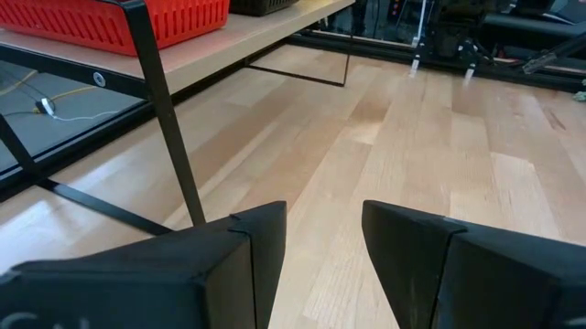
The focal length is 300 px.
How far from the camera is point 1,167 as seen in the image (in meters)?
0.28

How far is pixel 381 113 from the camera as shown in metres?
0.44

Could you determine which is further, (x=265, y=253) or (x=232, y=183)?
(x=232, y=183)

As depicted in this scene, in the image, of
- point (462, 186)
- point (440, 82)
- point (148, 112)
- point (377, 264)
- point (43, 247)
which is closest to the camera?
point (377, 264)

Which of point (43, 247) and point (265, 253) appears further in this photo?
point (43, 247)

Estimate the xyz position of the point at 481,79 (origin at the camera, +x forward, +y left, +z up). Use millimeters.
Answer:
(584, -369, 175)

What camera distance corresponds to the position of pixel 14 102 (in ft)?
1.33

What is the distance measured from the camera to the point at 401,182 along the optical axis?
315mm

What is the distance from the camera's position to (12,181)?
0.926 feet

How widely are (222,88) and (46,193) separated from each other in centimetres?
28.9

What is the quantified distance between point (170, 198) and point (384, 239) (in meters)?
0.24

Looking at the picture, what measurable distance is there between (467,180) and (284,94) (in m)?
0.29

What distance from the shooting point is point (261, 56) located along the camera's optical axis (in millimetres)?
632

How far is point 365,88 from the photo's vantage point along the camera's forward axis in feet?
1.70

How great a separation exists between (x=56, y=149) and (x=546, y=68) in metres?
0.82

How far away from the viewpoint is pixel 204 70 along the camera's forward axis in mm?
172

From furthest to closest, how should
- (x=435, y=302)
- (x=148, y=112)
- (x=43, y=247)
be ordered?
(x=148, y=112) → (x=43, y=247) → (x=435, y=302)

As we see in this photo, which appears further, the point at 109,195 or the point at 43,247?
the point at 109,195

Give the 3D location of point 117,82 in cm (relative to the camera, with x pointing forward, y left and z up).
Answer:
(15.0, 9.1, 4.3)

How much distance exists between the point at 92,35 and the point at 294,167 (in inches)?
8.29

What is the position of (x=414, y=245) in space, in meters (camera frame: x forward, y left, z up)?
(0.075, -0.030, -0.020)

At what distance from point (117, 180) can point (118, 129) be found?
11.0 cm

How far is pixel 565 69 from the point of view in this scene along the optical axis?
57.0cm
